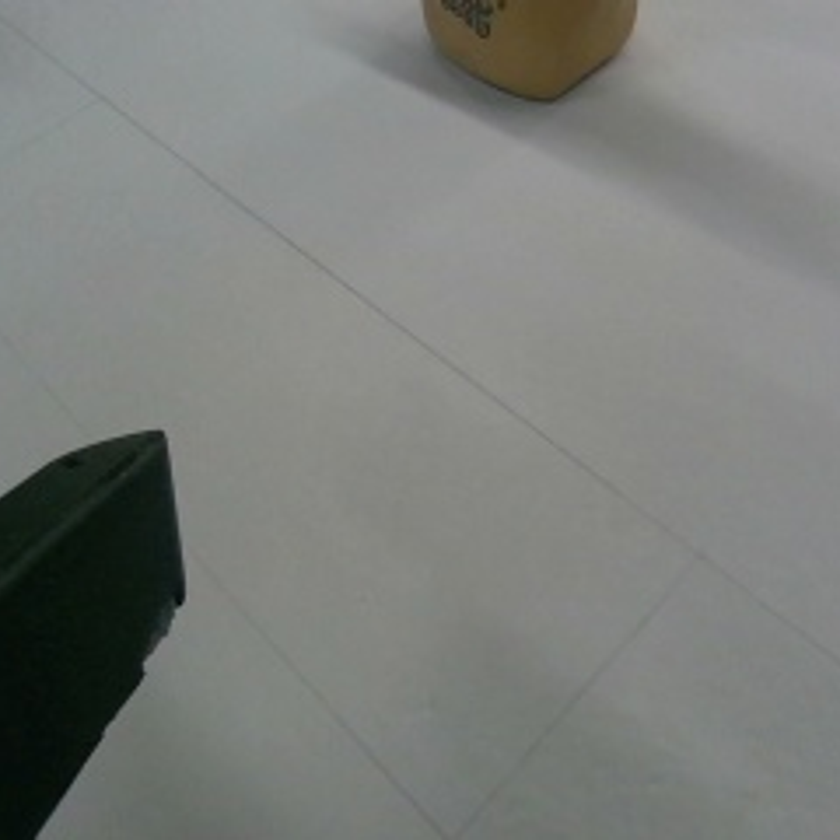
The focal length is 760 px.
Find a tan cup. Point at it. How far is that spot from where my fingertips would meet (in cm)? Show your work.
Where the fingertips would meet: at (541, 463), depth ≈ 11.2 cm
Tan cup: at (530, 43), depth ≈ 26.9 cm
Ahead = object depth - fingertip depth = 26.9 - 11.2 = 15.7 cm
Right of the fingertips ≈ 0.8 cm
Down from the fingertips ≈ -14.0 cm
Total distance = sqrt(ahead^2 + right^2 + down^2) = sqrt(15.7^2 + 0.8^2 + (-14.0)^2) = 21.1 cm
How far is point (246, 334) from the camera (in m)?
0.250
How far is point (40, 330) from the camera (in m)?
0.259
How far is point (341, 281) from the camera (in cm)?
25.8
